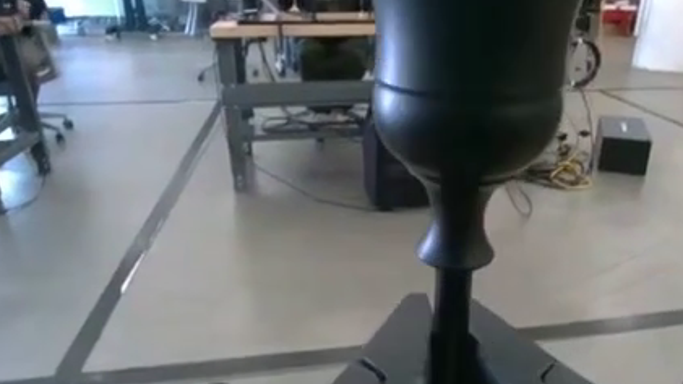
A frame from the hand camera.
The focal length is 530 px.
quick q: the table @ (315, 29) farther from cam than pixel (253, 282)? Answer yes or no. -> yes
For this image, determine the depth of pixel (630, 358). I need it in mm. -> around 1505 millimeters
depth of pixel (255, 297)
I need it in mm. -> around 1934 millimeters
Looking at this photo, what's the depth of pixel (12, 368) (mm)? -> around 1640 millimeters
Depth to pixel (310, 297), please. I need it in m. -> around 1.914 meters
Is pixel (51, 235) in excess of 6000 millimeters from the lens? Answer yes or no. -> no
